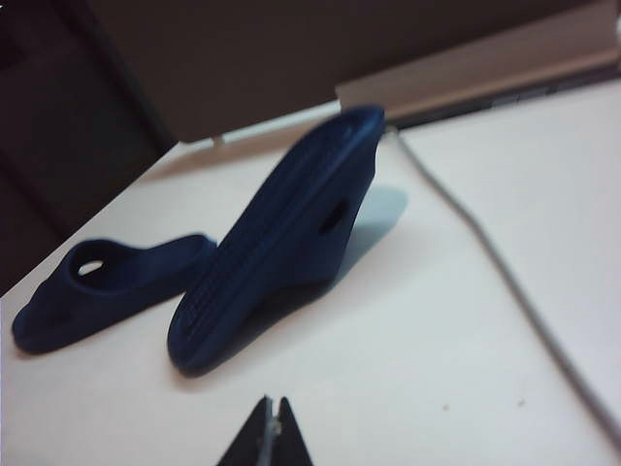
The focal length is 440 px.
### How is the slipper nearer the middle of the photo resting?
It is tipped over on its side, with its sole showing.

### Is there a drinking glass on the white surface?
No, there is no drinking glass on it.

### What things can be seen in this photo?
Two dark blue slippers, a thin grey cable-like strip, a white surface, and dark gripper tips.

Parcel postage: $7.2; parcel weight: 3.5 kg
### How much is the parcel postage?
$7.2

### Would the hand remain short of the overturned slipper located at (277,244) following a 0.32 m forward move along its axis? Reply YES or NO.
NO

